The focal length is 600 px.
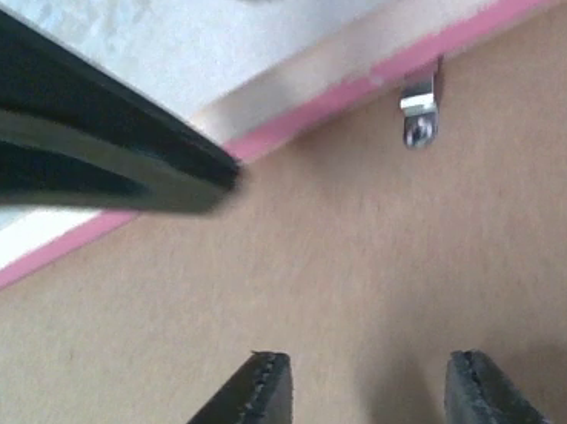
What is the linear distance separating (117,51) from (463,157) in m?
0.154

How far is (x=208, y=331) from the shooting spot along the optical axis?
147 mm

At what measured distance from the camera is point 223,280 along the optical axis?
15.2 cm

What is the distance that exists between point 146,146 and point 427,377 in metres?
0.066

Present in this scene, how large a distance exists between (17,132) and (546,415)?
88 mm

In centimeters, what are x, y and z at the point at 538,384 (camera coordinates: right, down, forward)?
(4.2, 2.8, 9.5)

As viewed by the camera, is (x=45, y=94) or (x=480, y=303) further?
(x=480, y=303)

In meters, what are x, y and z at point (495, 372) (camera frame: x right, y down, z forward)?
(0.029, 0.022, 0.080)

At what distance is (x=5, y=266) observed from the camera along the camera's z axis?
0.669 ft

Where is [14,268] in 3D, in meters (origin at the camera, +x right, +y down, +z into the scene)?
(-0.084, 0.017, 0.204)

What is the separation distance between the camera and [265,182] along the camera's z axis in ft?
0.521

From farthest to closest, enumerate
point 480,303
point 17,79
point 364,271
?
point 364,271
point 480,303
point 17,79

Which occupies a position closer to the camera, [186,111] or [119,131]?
[119,131]

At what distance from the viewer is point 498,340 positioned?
4.04 inches

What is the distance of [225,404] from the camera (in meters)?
0.075

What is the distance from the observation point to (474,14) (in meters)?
0.130

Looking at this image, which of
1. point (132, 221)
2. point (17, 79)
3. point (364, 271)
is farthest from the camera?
point (132, 221)

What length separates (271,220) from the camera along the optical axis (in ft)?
0.500

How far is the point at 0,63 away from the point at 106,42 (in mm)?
171

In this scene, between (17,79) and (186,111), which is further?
(186,111)

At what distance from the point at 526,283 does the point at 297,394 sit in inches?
2.11

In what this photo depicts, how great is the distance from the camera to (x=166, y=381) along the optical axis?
0.486ft

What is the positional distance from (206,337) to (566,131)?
93 millimetres
